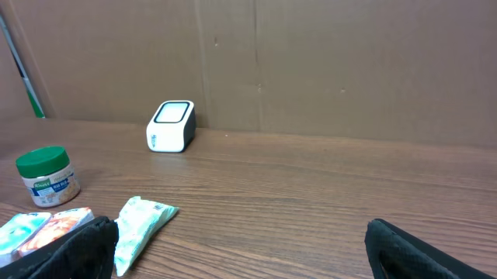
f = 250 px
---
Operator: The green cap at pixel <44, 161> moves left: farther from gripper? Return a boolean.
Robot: true
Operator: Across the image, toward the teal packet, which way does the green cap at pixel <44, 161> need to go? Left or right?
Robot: right
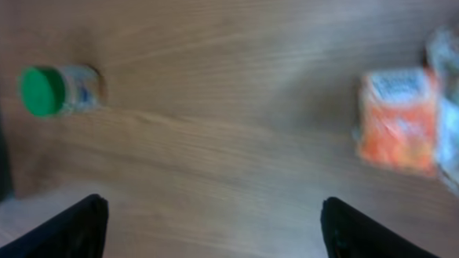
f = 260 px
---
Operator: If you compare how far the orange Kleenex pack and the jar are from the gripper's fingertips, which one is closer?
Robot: the orange Kleenex pack
